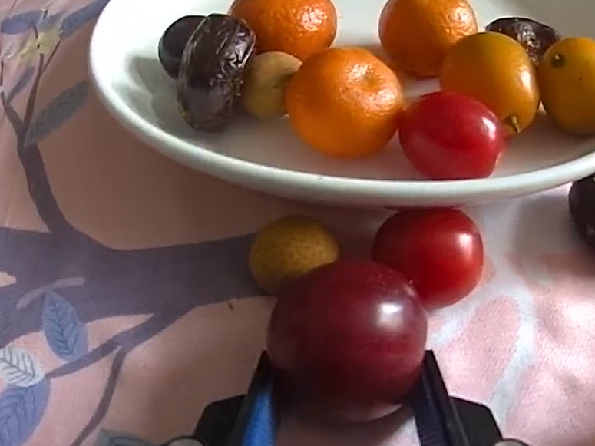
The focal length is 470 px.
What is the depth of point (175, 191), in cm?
16.3
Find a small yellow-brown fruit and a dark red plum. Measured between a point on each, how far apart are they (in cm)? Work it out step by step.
Small yellow-brown fruit: at (287, 251), depth ≈ 12.9 cm
Dark red plum: at (346, 334), depth ≈ 10.1 cm
Difference in the image plane ≈ 2.4 cm
Depth difference = 12.9 - 10.1 = 2.8 cm
Straight-line distance = √(difference in the image plane² + depth difference²) = √(2.4² + 2.8²) = 3.7 cm
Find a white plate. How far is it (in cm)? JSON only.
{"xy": [163, 8], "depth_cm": 20.6}
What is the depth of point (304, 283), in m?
0.109
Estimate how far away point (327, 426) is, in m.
0.121
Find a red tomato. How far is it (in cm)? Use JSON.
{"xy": [429, 254], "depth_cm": 12.6}
